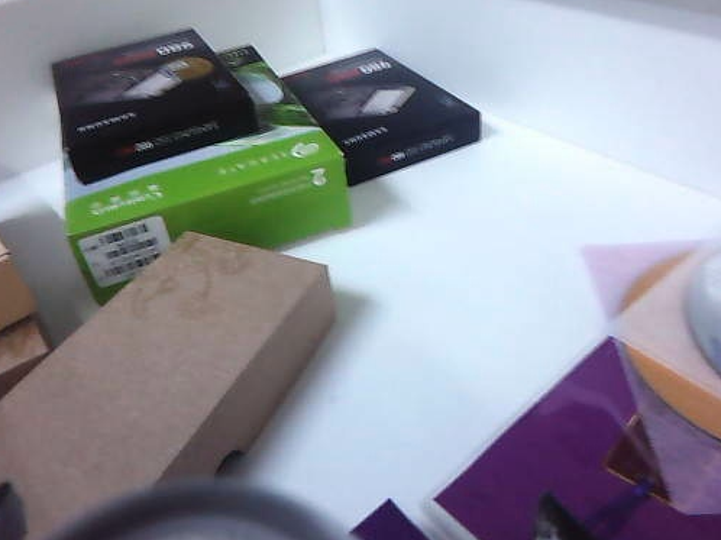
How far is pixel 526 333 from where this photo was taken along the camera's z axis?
294 millimetres

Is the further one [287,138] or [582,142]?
[582,142]

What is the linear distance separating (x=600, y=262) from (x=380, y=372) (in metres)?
0.125

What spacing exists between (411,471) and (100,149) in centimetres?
21.7

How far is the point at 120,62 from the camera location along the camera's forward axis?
15.62 inches

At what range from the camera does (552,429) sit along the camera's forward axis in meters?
0.256

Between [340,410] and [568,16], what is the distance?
24.1 centimetres

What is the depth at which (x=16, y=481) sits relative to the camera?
21.6cm

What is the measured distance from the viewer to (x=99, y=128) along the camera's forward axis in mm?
331

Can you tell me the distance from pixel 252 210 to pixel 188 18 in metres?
0.214

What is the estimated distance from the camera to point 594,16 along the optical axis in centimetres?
34.0

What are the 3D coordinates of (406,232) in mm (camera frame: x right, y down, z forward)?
(25, -20, 356)

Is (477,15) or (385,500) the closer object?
(385,500)

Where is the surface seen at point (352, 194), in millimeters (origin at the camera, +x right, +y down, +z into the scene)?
(-5, -44, 386)

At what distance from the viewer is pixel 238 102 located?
348mm

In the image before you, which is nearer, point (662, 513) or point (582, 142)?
point (662, 513)

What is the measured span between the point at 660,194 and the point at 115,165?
0.283 meters

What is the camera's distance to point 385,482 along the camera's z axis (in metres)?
0.245

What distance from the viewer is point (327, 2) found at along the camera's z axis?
20.13 inches

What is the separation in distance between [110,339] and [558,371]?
18.2 cm

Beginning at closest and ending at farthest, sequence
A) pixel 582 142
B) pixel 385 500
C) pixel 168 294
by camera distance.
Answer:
pixel 385 500, pixel 168 294, pixel 582 142

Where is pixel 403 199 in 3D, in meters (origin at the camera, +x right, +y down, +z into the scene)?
(0.025, -0.041, 0.381)

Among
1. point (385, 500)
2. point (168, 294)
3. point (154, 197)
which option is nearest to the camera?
point (385, 500)
